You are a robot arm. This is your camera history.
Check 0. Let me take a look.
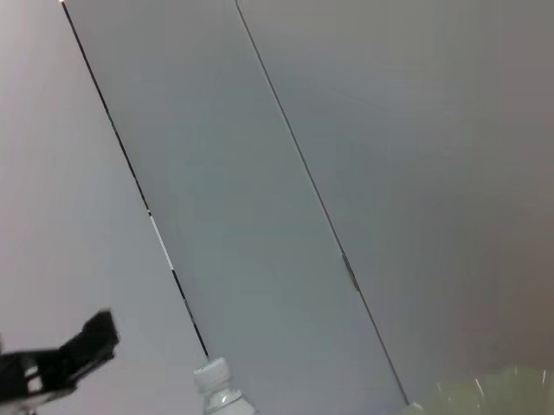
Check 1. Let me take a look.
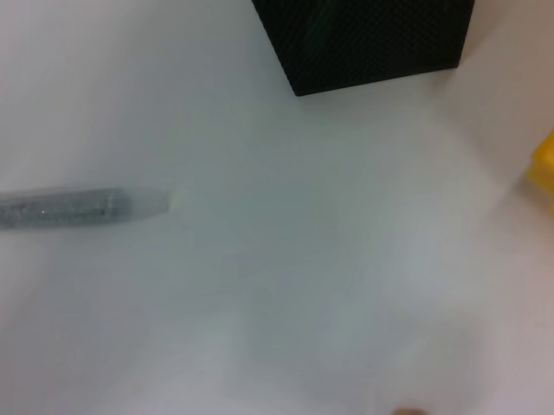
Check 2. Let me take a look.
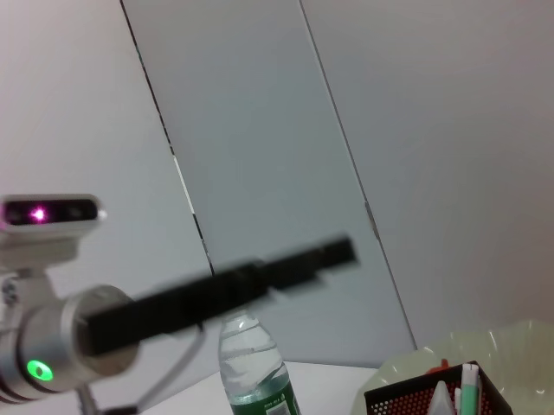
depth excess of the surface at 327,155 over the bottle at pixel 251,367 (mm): 182
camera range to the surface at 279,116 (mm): 697
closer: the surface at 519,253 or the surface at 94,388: surface at 519,253
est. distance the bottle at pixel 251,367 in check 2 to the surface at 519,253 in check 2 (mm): 271
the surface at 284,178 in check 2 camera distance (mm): 725
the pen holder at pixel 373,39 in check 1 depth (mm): 196
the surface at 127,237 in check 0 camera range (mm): 905
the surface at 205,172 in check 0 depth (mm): 781
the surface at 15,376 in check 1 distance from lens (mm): 237
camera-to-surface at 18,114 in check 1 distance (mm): 265
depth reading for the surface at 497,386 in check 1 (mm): 199
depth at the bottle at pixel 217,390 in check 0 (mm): 471
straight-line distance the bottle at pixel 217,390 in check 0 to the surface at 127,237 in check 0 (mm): 495
